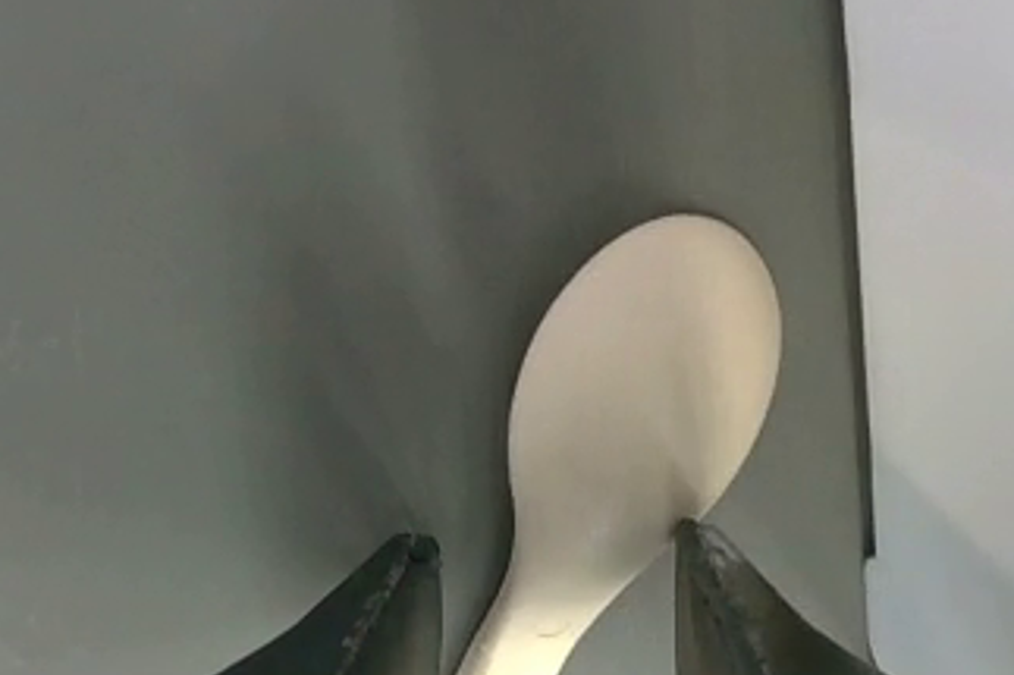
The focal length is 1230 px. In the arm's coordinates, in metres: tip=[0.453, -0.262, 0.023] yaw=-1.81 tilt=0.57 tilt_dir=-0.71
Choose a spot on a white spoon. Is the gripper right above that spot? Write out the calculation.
White spoon: at (645, 381)
Going straight down, the gripper lands at: (548, 555)
Offset right in the image ≈ 0.011 m
Offset up in the image ≈ 0.023 m
Image right, in the arm's axes = (cos(yaw), sin(yaw)) = (cos(-1.81), sin(-1.81)) = (-0.237, -0.972)
Image up, in the arm's axes = (-sin(yaw), cos(yaw)) = (0.972, -0.237)
Move = offset right × image right + offset up × image up = 0.011 × (-0.237, -0.972) + 0.023 × (0.972, -0.237) = (0.020, -0.016) m
Goal = tip + move = (0.453, -0.262) + (0.020, -0.016) = (0.473, -0.278) m
Distance to move = √(0.020² + (-0.016)²) = 0.026 m
Lined up (within 0.02 m)? 0.026 ≥ 0.02, so no
